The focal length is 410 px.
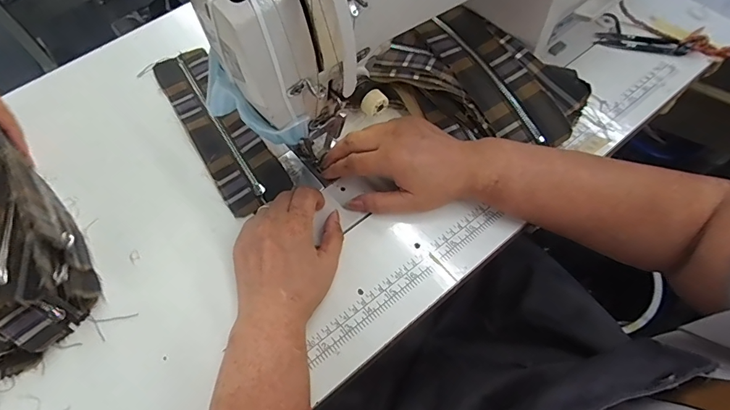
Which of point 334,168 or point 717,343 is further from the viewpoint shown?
point 334,168

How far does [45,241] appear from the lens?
338 mm

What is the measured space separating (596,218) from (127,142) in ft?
1.621

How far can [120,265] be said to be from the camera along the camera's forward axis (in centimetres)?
39.6

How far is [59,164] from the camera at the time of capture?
459 millimetres

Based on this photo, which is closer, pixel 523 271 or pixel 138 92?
pixel 138 92

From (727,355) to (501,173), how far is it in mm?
199

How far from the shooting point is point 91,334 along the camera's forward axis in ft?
1.197

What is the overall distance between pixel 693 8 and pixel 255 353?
0.640m

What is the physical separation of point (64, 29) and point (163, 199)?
1.593 meters

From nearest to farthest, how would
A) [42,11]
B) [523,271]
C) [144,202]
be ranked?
1. [144,202]
2. [523,271]
3. [42,11]

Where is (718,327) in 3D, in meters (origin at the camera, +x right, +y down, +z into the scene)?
(0.234, 0.081, 0.273)

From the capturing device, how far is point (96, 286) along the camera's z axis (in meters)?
0.382

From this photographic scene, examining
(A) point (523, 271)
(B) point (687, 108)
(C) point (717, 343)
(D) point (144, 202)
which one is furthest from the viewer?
(B) point (687, 108)

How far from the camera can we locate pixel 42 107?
0.489m

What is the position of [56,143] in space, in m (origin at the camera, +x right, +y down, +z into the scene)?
(-0.352, -0.070, 0.471)

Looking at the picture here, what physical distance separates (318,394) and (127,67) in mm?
458

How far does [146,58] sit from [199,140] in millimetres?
155

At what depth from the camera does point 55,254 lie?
1.139 feet

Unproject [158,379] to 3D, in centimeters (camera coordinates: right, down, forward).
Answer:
(-17.4, 14.7, 34.6)

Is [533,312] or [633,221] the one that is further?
[533,312]

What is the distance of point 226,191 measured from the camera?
16.91 inches

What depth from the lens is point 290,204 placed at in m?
0.359
